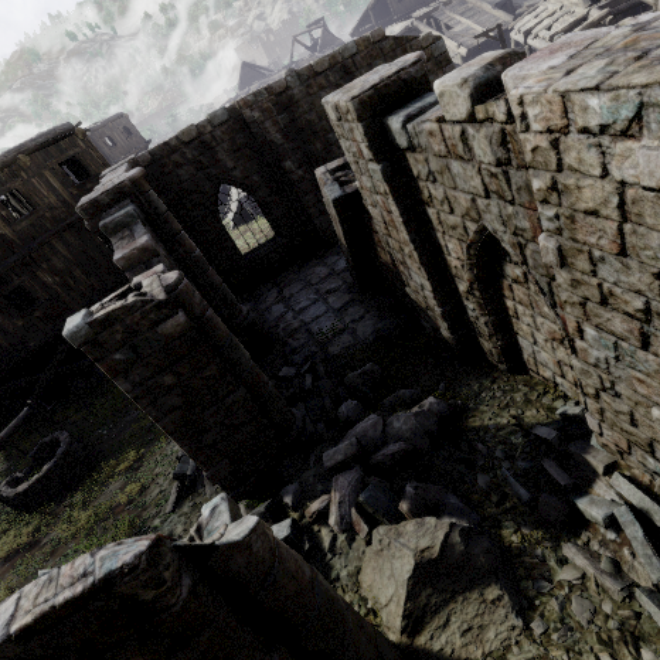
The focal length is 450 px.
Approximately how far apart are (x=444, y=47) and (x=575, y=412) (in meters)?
15.6

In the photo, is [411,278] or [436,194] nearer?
[436,194]

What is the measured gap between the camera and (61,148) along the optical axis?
17.4 m

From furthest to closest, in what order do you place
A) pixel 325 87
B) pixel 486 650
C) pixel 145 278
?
pixel 325 87 → pixel 145 278 → pixel 486 650

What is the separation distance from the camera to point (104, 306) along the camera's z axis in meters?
6.83

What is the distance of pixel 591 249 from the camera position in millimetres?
3601

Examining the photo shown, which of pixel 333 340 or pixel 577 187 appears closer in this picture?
pixel 577 187

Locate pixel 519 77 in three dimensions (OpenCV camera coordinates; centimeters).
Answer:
(160, -214, 352)

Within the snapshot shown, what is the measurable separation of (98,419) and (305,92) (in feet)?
43.8

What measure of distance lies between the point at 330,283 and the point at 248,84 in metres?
61.0

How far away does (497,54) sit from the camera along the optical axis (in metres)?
4.40

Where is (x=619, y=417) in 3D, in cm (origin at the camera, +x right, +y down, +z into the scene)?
(318, 94, 486)

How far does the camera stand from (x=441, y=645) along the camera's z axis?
5.14m

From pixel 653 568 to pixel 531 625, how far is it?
4.44ft

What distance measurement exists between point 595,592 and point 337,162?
30.3 feet

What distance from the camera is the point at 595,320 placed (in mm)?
4164

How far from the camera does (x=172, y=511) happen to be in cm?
974

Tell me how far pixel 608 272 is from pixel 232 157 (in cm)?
1439

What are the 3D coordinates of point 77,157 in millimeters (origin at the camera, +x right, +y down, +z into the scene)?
(-9717, -6744, 17691)

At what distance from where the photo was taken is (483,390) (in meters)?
8.24

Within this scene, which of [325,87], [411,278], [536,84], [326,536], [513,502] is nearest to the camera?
[536,84]

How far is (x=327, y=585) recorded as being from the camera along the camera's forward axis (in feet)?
13.5

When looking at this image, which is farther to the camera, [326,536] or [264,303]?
[264,303]
